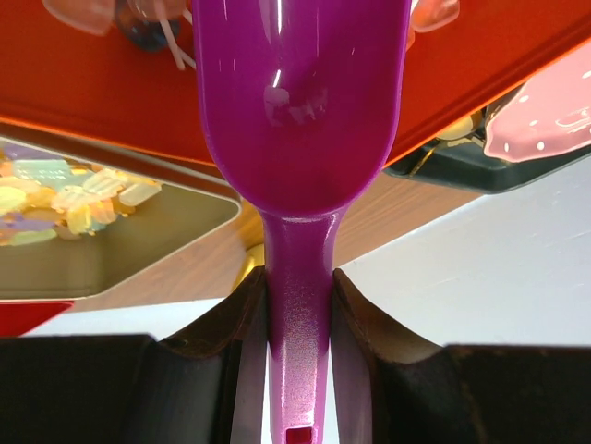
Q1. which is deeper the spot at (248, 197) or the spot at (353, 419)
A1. The spot at (248, 197)

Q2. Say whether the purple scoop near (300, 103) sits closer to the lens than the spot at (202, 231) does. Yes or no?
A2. Yes

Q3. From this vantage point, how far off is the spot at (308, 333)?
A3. 11.9cm

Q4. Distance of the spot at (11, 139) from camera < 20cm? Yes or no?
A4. Yes

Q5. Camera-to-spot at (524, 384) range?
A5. 3.1cm

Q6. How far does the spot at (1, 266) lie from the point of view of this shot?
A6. 24.2cm

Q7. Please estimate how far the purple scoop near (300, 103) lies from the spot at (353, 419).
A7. 7.9cm

